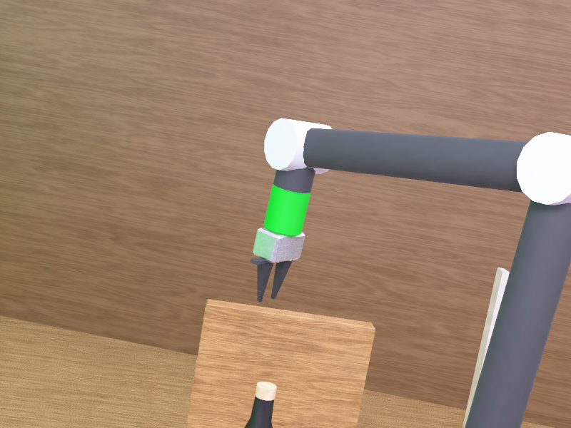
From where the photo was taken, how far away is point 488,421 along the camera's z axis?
0.946 m

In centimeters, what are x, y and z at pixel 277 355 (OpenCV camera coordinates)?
(-2.6, 44.2, 241.5)

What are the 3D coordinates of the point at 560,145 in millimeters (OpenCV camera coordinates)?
(309, -77, 871)

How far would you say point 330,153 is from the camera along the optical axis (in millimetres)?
1168

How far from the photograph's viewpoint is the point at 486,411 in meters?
0.948

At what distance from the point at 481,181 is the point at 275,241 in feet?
1.293

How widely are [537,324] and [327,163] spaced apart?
413 mm

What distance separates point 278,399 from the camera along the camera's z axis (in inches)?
96.01

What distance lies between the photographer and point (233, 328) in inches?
94.07

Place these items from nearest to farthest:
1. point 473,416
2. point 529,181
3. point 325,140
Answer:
point 529,181, point 473,416, point 325,140

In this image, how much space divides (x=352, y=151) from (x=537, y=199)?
31.7 centimetres

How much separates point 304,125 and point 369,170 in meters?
0.160

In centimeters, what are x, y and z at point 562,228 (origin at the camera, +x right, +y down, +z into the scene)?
(31.9, 1.7, 89.2)

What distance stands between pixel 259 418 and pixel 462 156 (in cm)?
48.1

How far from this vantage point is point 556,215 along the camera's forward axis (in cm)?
89.1

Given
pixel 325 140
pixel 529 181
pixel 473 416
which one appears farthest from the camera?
pixel 325 140

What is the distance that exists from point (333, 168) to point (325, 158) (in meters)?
0.022

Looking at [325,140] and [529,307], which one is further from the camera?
[325,140]

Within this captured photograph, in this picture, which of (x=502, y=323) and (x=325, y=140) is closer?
(x=502, y=323)

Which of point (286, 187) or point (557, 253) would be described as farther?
point (286, 187)

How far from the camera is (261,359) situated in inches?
95.01

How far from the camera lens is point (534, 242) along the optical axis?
0.906 meters

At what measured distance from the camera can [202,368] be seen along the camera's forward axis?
2402mm
